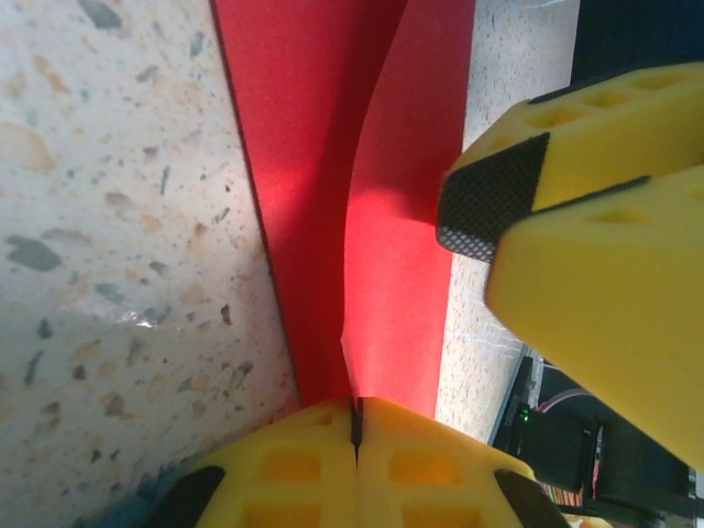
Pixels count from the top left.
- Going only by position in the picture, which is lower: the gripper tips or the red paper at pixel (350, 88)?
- the gripper tips
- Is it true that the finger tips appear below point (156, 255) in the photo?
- yes
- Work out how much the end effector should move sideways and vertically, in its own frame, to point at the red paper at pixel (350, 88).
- left 0.2 cm; up 6.5 cm
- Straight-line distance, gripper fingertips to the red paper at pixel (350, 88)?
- 6.9 cm
